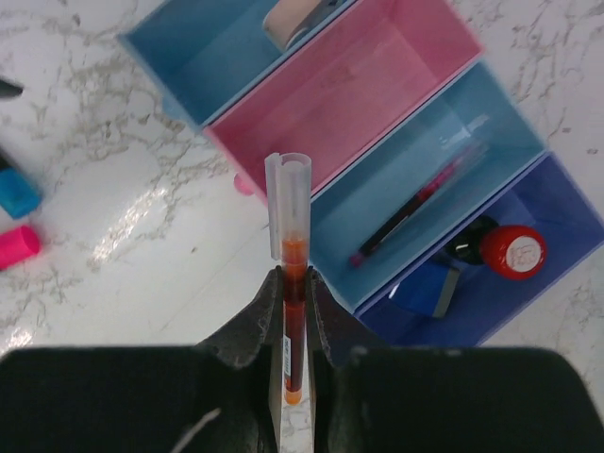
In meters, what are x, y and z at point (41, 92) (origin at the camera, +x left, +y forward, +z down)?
(0.208, 0.293, -0.109)

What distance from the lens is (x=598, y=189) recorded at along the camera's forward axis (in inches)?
12.17

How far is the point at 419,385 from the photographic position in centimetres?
3.2

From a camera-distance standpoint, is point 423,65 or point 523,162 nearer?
point 523,162

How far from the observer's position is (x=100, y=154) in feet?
0.980

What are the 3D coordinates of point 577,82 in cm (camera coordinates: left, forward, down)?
(-22.8, 30.0, -11.9)

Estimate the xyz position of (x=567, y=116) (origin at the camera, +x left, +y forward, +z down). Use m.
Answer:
(-0.222, 0.303, -0.092)

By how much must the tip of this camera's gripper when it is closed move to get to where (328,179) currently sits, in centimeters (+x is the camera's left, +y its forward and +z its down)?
(-2.0, 8.5, -5.1)

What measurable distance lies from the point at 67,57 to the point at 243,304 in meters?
0.244

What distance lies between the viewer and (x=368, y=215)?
30.3 cm

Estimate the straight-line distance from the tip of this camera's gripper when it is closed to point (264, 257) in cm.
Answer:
16.3

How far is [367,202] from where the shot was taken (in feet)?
0.991

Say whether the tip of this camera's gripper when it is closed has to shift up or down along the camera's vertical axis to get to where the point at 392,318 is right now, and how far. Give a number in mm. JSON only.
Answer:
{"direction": "down", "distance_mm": 57}

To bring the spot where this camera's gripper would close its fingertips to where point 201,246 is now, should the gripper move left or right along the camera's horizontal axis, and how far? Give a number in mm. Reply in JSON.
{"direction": "left", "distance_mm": 80}

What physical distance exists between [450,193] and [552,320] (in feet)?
0.491

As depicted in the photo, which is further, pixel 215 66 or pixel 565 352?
pixel 565 352

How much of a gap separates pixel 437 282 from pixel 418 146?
0.360ft

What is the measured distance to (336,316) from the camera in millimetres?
95

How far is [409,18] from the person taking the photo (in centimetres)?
26.4

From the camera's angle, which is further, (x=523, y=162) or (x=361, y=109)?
(x=361, y=109)

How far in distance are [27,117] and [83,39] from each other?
7.8 centimetres

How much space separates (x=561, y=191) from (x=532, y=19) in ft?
0.494

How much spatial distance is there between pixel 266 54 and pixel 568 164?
26.6 cm

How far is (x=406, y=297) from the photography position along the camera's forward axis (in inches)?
11.38

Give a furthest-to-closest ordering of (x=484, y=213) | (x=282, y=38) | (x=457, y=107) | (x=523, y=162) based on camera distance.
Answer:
(x=484, y=213) > (x=457, y=107) > (x=282, y=38) > (x=523, y=162)

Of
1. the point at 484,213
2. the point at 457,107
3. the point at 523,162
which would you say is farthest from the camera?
the point at 484,213

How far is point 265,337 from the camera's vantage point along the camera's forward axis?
8.2 cm
